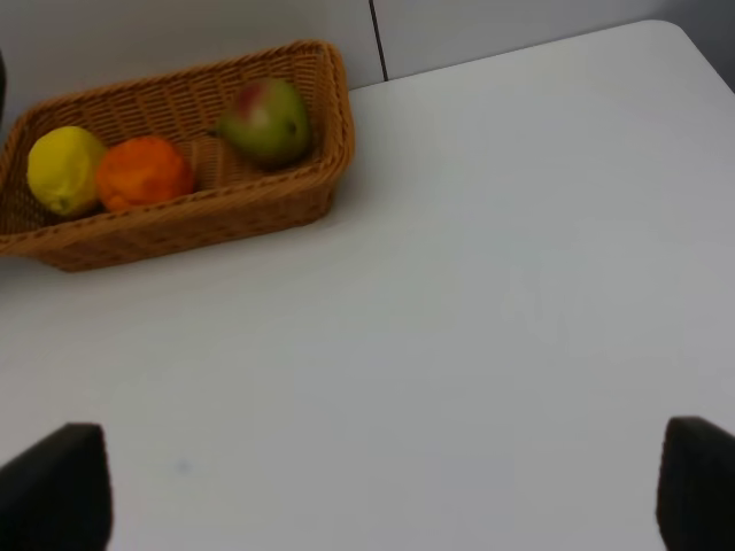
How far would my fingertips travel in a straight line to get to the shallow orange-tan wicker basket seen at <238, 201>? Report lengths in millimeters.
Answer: Distance is 396mm.
